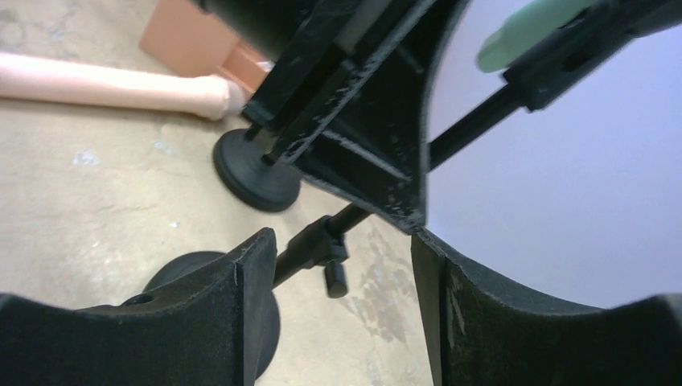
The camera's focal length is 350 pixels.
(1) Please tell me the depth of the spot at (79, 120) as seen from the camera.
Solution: About 0.294 m from the camera.
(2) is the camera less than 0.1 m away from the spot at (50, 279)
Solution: nope
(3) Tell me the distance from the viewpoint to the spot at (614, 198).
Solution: Approximately 0.551 m.
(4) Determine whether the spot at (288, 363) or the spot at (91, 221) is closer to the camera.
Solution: Pretty sure it's the spot at (91, 221).
